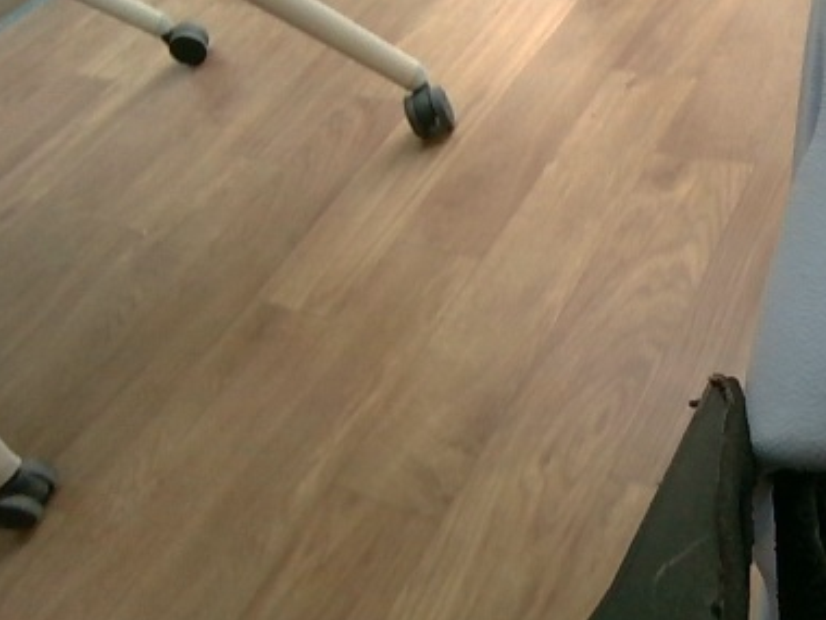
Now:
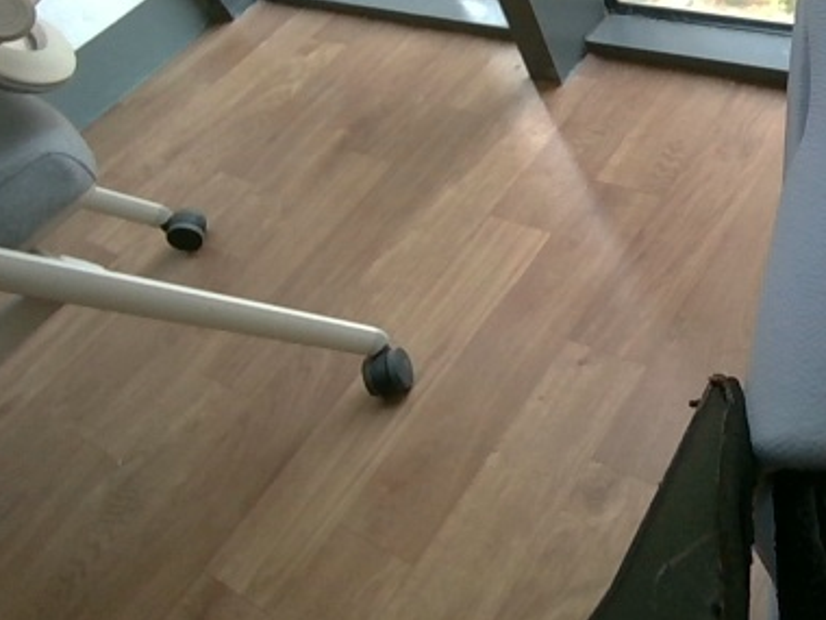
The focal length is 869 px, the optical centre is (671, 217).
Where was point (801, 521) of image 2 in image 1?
on the gripper
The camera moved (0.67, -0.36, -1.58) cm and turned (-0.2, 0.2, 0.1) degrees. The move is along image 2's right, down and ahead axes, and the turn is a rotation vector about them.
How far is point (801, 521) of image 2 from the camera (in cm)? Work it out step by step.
Same point in image 1: it moves with the camera, so can't triangulate
Depth ~ 7.2 cm
